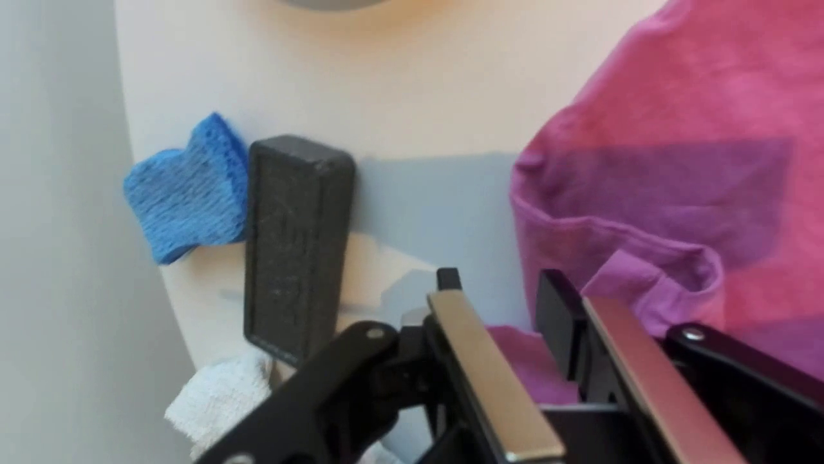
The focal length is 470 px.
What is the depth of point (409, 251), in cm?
24.9
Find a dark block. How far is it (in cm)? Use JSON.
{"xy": [293, 251], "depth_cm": 25.1}
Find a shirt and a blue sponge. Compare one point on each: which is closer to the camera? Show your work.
Shirt: at (702, 129), depth: about 16.4 cm
Blue sponge: at (190, 194), depth: about 29.3 cm
Compare the depths: 16.4 < 29.3
Closer: shirt
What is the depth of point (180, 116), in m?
0.305
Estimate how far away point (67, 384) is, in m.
0.489
